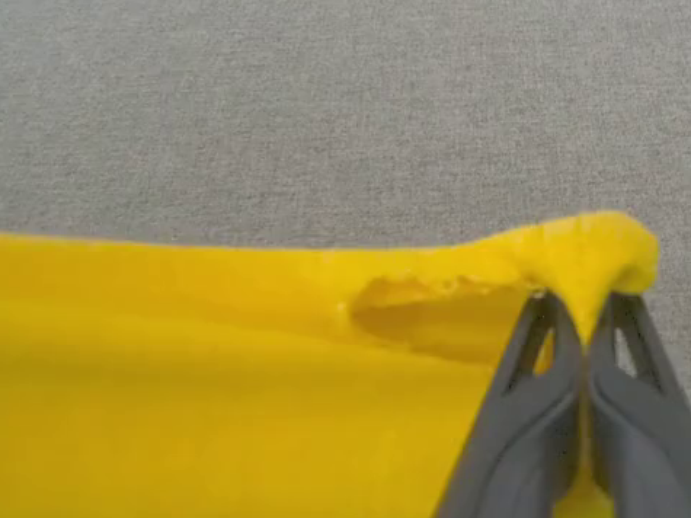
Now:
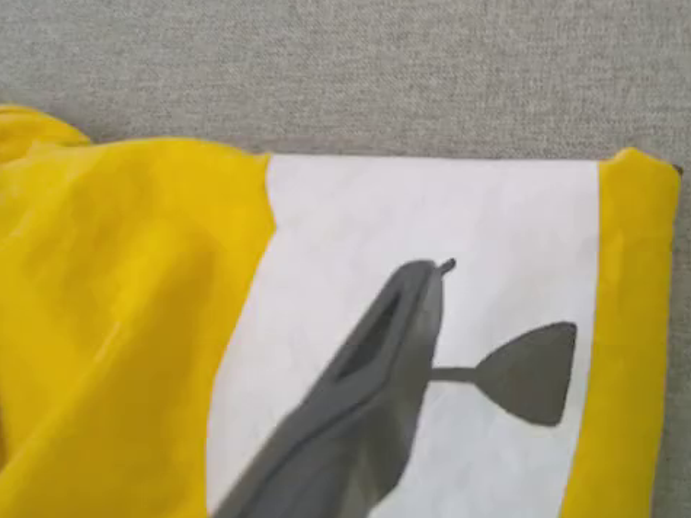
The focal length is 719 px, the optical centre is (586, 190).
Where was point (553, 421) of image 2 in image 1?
out of view
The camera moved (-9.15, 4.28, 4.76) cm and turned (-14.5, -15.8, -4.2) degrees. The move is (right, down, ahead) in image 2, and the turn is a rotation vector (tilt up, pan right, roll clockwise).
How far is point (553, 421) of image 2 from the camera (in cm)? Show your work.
Same point in image 1: out of view, so can't triangulate
Estimated depth ≈ 13.1 cm
